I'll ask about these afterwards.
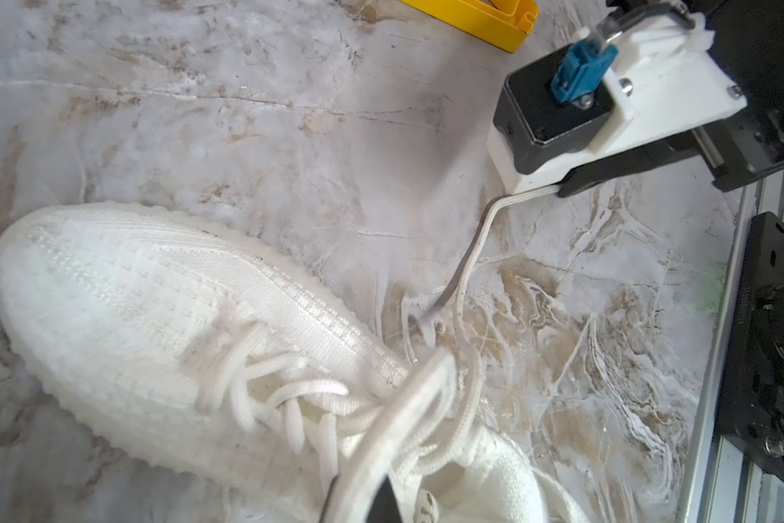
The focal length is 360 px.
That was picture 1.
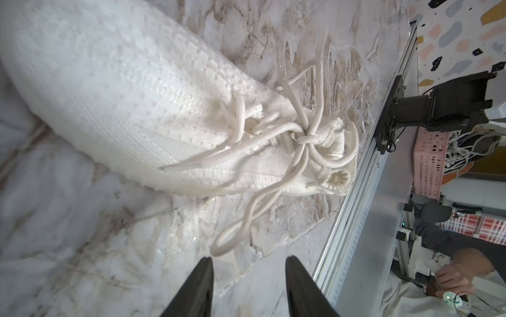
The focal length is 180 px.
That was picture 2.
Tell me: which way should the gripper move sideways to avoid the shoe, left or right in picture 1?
right

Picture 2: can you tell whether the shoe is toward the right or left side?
left

